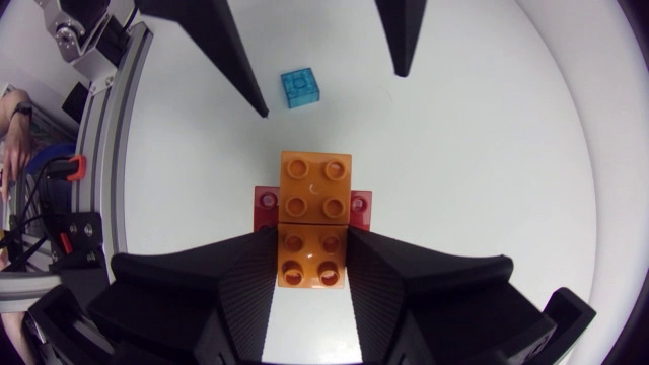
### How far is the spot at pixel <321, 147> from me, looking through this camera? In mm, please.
It's roughly 217 millimeters from the lens.

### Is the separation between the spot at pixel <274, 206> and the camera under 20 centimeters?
Yep

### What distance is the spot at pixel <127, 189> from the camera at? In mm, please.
Estimated at 203 millimeters.

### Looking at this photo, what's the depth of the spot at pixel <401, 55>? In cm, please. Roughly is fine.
Approximately 10 centimeters.

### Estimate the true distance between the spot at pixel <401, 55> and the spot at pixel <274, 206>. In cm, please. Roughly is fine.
Best guess: 10 centimeters.

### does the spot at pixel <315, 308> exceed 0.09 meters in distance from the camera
Yep

